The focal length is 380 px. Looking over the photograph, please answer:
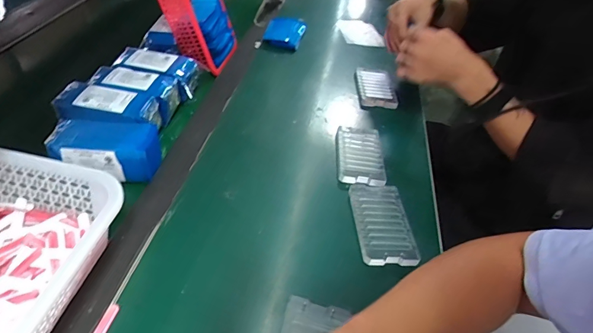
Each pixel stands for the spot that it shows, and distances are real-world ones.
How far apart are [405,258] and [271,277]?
6.39 inches

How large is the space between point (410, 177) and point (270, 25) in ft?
1.964

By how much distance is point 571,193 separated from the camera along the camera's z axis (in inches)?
22.16

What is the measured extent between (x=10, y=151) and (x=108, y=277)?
0.174 m

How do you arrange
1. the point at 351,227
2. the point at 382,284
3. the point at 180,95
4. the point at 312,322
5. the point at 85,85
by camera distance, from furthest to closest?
the point at 180,95 > the point at 85,85 > the point at 351,227 > the point at 382,284 > the point at 312,322

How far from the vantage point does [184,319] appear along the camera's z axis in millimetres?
384

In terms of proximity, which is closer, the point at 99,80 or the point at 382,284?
the point at 382,284

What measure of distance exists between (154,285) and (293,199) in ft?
0.679

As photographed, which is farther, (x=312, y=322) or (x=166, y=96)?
(x=166, y=96)

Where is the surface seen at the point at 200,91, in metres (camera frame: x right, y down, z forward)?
(-0.174, -0.136, 0.698)

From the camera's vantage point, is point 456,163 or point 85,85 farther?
point 456,163

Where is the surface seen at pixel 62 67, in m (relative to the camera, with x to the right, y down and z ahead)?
(-0.644, -0.274, 1.059)

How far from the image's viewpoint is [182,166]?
0.539 m

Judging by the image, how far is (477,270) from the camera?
36.3cm

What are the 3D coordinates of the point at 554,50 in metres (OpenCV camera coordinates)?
(0.460, -0.206, 0.684)

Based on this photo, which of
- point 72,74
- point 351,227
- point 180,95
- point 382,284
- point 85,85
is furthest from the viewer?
point 72,74

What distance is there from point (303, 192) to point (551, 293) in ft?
0.996

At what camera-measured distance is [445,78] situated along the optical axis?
1.966ft

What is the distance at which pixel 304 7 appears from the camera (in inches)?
41.88

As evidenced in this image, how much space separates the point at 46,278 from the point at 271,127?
1.227 ft

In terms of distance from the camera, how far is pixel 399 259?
46.2 centimetres

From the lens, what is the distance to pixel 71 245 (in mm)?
406

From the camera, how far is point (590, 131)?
531 millimetres
